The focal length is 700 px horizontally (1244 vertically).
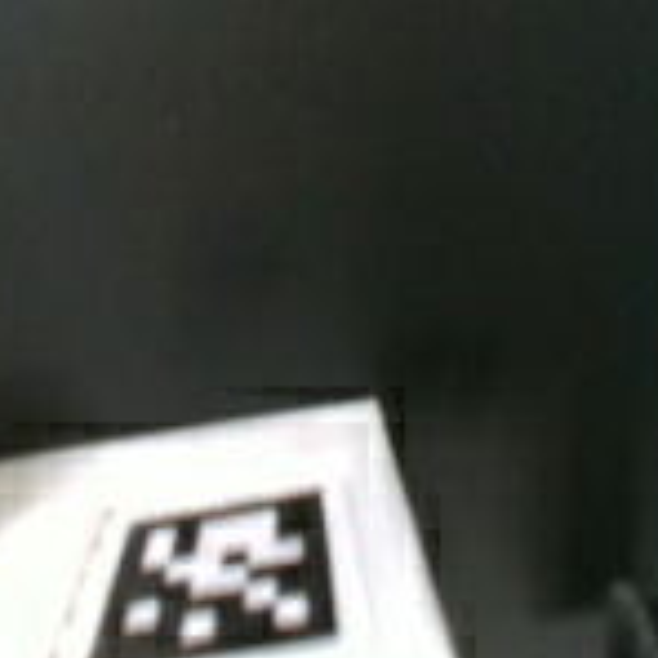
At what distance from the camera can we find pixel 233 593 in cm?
6.1

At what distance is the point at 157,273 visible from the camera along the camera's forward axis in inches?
3.39

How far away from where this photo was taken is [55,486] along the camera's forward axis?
8.0cm

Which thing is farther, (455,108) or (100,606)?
(455,108)

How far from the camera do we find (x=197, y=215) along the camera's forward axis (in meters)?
0.085

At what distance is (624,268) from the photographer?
3.55 inches

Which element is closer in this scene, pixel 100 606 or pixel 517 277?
pixel 100 606

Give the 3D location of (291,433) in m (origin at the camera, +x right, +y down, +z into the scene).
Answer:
(-0.005, 0.007, 0.085)

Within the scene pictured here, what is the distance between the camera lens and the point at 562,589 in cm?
9.6

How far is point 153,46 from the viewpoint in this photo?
8.2 cm

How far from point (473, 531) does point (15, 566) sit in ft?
0.183

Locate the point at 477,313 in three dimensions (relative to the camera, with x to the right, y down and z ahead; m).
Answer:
(0.019, -0.001, 0.090)

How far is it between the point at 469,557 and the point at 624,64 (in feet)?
0.132

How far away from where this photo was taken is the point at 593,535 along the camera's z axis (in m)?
0.095

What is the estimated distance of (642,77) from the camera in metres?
0.087

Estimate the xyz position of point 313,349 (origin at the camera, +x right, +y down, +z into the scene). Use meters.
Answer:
(-0.002, 0.001, 0.089)

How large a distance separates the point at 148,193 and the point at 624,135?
2.31 inches

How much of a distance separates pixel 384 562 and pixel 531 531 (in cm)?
3.9
